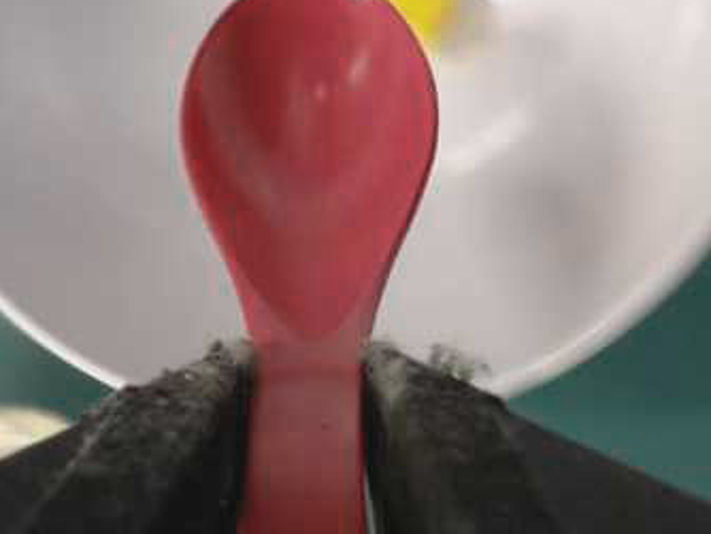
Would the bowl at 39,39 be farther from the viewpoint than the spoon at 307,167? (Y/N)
Y

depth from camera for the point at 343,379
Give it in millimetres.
Around 160 millimetres.

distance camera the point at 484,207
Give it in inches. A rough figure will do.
9 inches or so.

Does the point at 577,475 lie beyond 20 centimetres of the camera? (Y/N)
N

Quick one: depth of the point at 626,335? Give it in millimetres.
It's 268 millimetres away.

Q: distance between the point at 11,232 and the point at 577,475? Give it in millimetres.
Looks like 136 millimetres.

